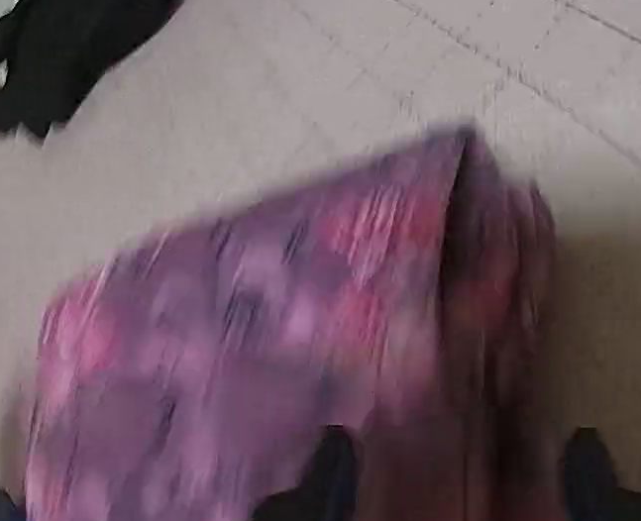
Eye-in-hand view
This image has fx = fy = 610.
true distance the surface at (619, 109) to the surface at (256, 216): 13 centimetres
the surface at (434, 162)–the surface at (400, 104) distance: 12 centimetres
the surface at (434, 162) distance from lens: 15 centimetres
